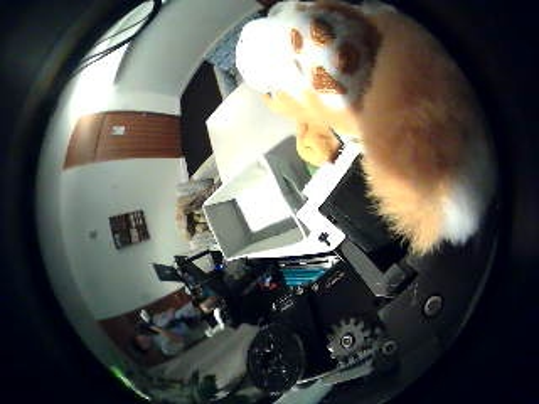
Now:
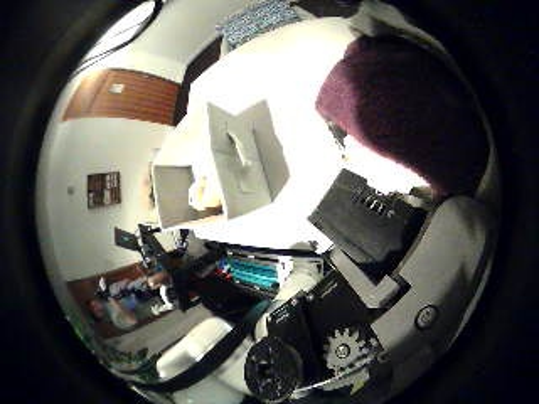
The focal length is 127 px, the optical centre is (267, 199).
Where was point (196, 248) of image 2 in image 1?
[235, 268]
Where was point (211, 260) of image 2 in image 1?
[256, 276]
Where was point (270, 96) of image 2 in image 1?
[296, 130]
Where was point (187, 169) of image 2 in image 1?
[232, 202]
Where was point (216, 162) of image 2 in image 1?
[287, 201]
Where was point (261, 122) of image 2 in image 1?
[295, 154]
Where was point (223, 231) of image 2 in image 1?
[277, 247]
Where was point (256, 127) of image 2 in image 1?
[291, 159]
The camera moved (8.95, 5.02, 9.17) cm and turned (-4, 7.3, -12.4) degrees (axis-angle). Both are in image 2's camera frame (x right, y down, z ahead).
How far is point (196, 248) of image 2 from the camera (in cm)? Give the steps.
Match in image 1: (235, 268)
Lens distortion: too large to triangulate
Depth: about 116.7 cm
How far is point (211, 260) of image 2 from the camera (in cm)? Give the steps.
Match in image 1: (256, 276)
Lens distortion: too large to triangulate
Depth: about 88.6 cm
